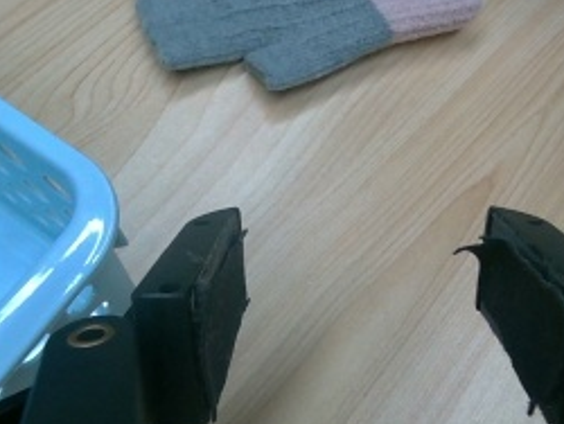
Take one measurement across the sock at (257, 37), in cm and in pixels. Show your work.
Real size: about 12.7 cm
Edge pixels: (150, 37), (423, 37)
Apparent size = 423 - 150 = 273 px
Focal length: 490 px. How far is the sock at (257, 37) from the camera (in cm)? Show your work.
Distance from the camera = focal length * real size / apparent size = 490 * 12.7 / 273 = 22.8 cm
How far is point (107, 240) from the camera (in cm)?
9.8
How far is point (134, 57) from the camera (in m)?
0.22
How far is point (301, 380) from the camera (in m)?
0.17
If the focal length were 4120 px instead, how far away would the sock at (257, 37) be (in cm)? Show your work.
Distance from the camera = focal length * real size / apparent size = 4120 * 12.7 / 273 = 191.7 cm
